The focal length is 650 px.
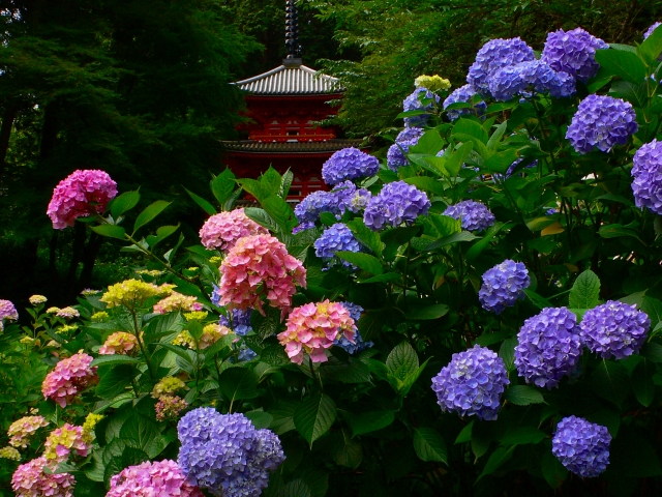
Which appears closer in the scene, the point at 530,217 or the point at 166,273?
the point at 530,217

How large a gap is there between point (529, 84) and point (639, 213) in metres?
0.30

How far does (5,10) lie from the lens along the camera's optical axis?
8.37 m

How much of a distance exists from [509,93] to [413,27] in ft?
22.2

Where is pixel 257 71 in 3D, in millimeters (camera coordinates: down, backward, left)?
(-6085, -22438, 2552)

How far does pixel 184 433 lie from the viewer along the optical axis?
2.78 ft

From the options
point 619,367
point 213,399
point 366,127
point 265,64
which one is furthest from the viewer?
point 265,64

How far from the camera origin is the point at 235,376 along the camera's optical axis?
1.00 meters

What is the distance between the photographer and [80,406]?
1468 millimetres

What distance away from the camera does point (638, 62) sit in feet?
3.59

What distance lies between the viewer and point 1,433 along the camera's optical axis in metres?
1.81

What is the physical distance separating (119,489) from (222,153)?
1015cm

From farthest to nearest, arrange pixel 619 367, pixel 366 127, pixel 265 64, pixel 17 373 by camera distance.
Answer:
1. pixel 265 64
2. pixel 366 127
3. pixel 17 373
4. pixel 619 367

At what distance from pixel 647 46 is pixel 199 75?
858 centimetres

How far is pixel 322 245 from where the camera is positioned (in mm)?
1059

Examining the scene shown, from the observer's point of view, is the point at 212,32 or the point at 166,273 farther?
the point at 212,32

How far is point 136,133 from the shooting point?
776cm

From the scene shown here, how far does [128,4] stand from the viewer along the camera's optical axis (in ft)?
28.4

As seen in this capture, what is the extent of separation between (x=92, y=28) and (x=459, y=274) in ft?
27.6

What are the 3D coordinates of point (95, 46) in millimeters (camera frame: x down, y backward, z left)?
(-2507, -8062, 2917)

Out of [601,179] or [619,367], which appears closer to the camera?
[619,367]

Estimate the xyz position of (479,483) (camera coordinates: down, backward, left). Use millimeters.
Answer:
(381, -1059, -242)

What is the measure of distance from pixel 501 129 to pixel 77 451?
37.7 inches
